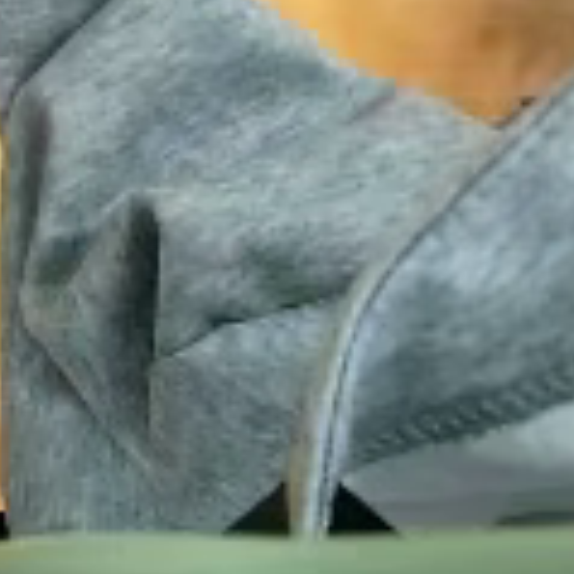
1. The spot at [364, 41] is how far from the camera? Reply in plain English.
Around 352 mm.
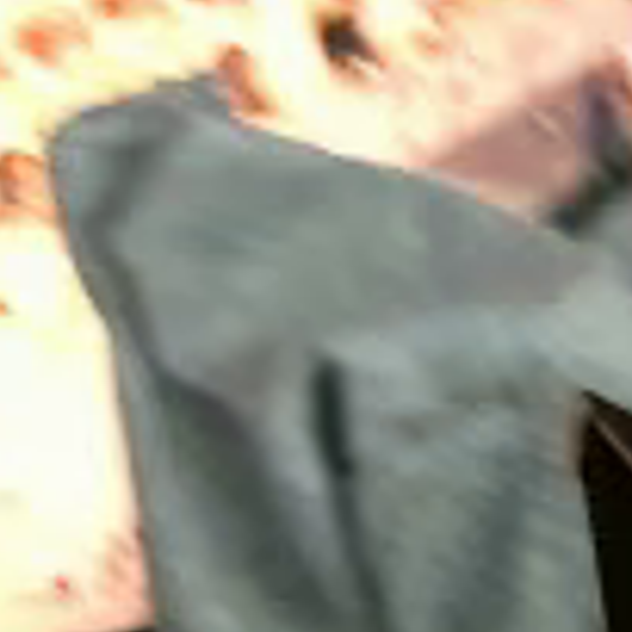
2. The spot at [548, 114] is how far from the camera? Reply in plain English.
Around 488 mm.
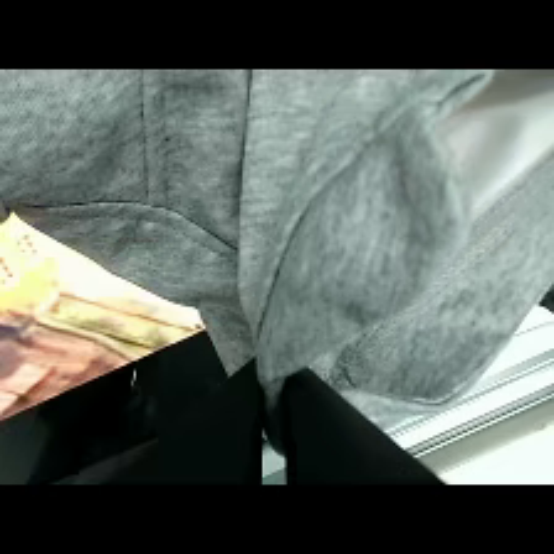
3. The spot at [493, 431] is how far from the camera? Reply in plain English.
Around 264 mm.
